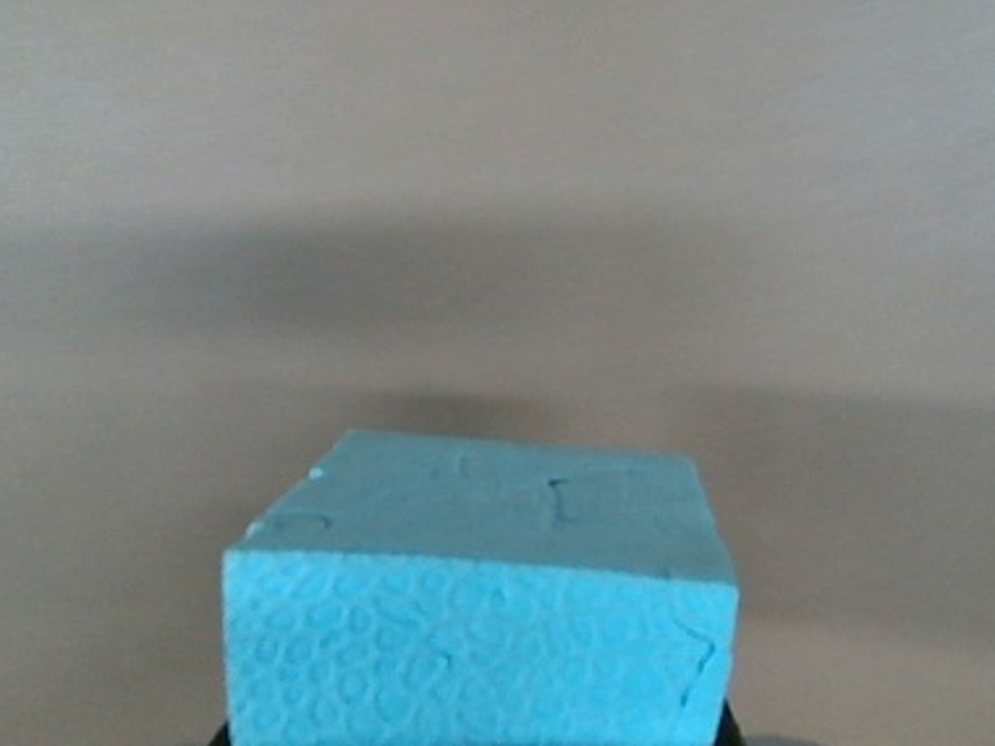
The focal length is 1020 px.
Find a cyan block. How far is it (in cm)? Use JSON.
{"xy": [480, 632], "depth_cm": 11.4}
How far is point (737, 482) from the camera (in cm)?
25.9
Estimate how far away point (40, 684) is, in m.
0.293
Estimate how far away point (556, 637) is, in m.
0.114
